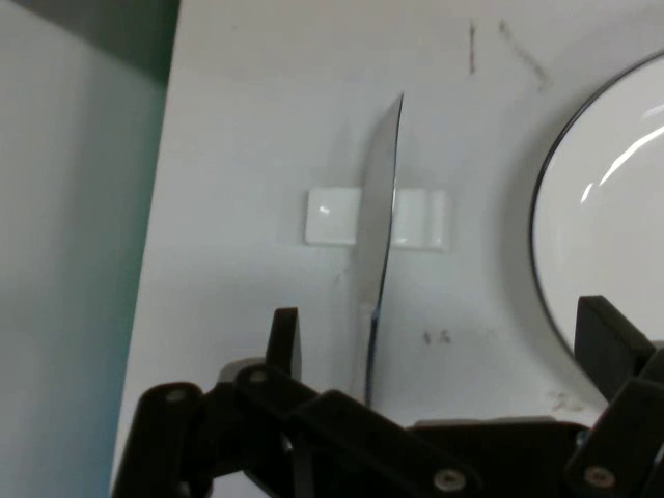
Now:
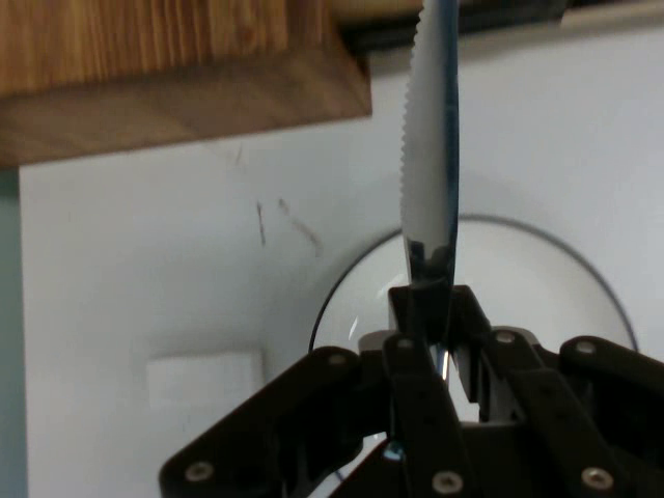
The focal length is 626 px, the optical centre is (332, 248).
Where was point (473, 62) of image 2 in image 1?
out of view
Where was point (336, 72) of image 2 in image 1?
out of view
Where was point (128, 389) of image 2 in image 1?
[277, 227]
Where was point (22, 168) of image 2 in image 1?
out of view
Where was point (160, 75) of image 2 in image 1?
out of view
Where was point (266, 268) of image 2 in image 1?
[471, 101]
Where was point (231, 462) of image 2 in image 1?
on the gripper
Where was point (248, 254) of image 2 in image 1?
[451, 83]
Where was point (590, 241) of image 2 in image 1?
out of view
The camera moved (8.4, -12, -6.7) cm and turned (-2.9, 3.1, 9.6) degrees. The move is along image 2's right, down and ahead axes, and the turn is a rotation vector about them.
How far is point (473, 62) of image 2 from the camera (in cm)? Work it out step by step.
Same point in image 1: out of view, so can't triangulate
Depth ≈ 37.7 cm
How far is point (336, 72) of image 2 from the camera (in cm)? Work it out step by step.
Same point in image 1: out of view, so can't triangulate
Depth ≈ 29.9 cm
